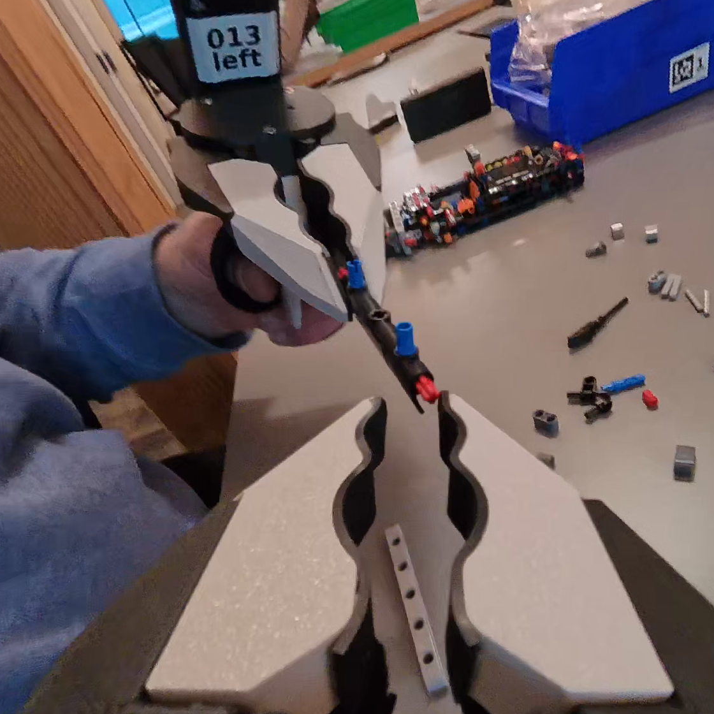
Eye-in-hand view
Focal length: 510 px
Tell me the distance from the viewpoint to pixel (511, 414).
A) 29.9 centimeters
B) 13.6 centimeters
A
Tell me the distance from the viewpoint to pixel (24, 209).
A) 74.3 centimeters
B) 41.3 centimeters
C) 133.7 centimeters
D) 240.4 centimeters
A
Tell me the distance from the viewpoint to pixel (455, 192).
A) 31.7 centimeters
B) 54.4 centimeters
B
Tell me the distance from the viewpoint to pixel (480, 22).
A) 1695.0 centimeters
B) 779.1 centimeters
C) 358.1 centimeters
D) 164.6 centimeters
D
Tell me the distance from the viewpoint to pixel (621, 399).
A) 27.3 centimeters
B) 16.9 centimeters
A
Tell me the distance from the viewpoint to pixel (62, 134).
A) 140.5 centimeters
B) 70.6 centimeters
B
